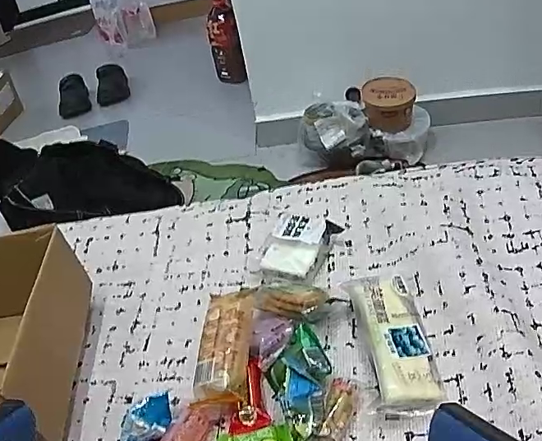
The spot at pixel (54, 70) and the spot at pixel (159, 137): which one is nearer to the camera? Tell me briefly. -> Pretty sure it's the spot at pixel (159, 137).
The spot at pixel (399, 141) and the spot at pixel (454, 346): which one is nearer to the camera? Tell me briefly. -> Pretty sure it's the spot at pixel (454, 346).
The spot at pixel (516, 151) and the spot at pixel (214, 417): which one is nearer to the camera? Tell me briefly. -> Pretty sure it's the spot at pixel (214, 417).
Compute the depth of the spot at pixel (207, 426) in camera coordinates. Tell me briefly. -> Somewhere near 0.44 m.
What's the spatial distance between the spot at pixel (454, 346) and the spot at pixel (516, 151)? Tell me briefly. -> It's about 1.17 m.
